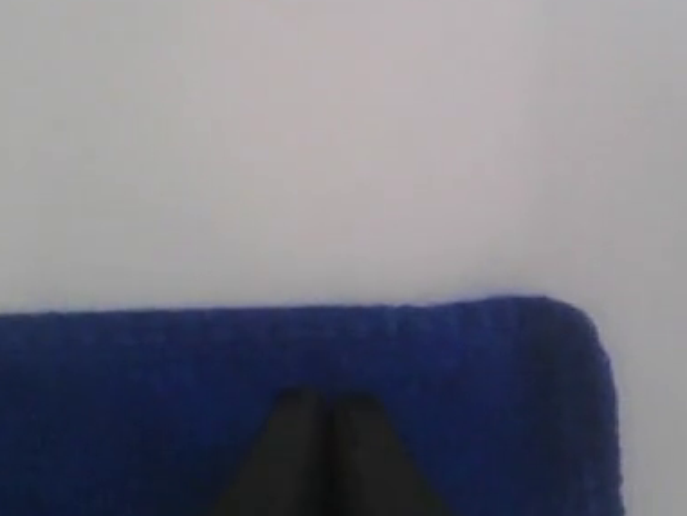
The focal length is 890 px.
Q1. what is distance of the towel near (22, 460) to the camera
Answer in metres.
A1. 0.122 metres.

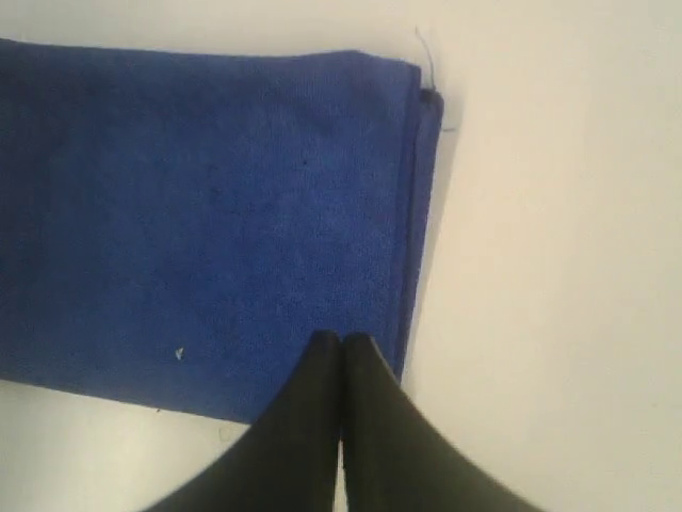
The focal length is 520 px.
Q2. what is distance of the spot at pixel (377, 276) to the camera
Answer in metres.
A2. 0.245 metres.

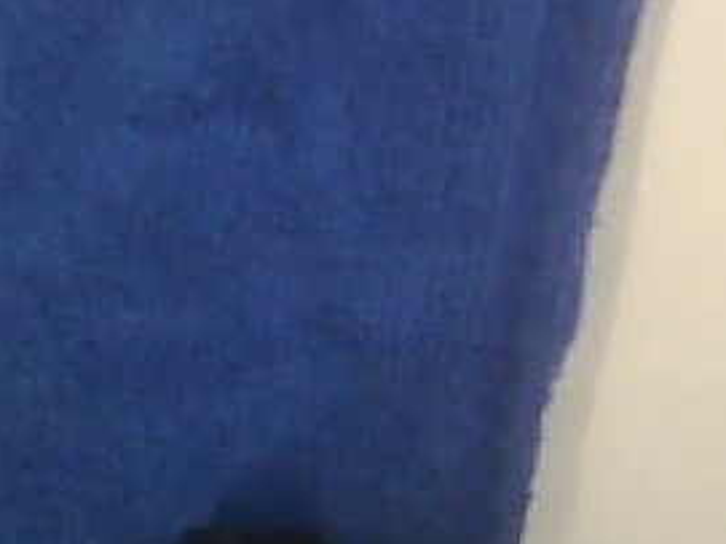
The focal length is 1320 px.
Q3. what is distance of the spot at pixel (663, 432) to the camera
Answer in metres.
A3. 0.125 metres.

